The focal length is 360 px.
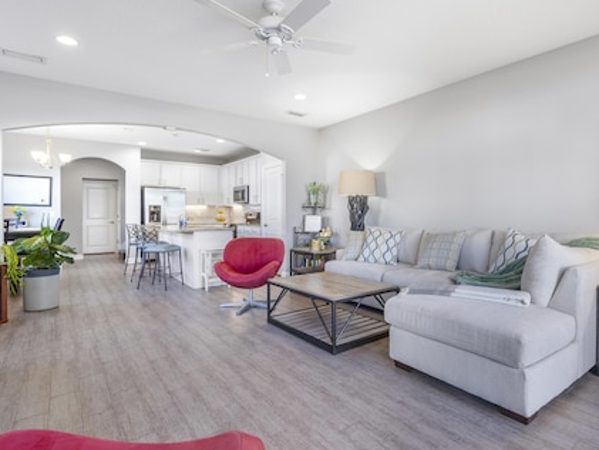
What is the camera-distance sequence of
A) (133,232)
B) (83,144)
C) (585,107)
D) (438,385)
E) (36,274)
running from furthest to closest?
1. (83,144)
2. (133,232)
3. (36,274)
4. (585,107)
5. (438,385)

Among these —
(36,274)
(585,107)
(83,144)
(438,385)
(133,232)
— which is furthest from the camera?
(83,144)

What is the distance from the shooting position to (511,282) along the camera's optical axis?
2.65 meters

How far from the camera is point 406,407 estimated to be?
216 centimetres

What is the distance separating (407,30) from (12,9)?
3.01m

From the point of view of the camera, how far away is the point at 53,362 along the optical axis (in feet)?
9.95

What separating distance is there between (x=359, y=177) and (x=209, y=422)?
361 centimetres

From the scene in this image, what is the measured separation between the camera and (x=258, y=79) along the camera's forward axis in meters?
4.03

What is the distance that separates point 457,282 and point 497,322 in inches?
40.2

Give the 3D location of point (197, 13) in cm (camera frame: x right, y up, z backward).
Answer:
(-76, 160, -274)

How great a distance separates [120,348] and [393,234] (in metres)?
3.08

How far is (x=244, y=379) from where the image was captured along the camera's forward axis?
2.61 meters

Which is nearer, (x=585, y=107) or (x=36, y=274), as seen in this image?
(x=585, y=107)

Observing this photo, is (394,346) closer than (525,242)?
Yes

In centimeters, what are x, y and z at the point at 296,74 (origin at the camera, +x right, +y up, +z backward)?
(-2, 164, -388)

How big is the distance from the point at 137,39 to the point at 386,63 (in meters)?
2.31

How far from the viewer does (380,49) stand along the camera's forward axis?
3238mm

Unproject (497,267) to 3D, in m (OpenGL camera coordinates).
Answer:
(1.86, -0.39, -3.25)

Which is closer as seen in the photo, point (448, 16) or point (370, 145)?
point (448, 16)

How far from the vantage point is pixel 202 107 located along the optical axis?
5.18 m

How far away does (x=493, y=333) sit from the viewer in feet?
6.51

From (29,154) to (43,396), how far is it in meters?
6.69

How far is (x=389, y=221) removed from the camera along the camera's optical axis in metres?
5.07
